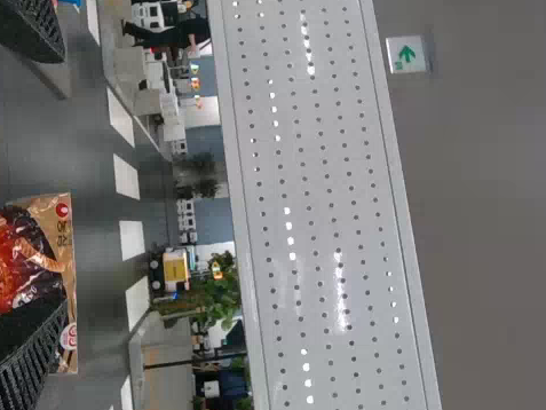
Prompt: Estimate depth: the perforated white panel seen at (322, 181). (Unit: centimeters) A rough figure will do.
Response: 49 centimeters

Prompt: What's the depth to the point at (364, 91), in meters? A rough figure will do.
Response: 0.51 meters

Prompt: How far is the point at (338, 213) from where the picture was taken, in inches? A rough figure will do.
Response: 19 inches

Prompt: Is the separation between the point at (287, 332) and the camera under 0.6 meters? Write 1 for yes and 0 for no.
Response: 1

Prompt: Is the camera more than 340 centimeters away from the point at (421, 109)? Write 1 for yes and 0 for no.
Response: 0

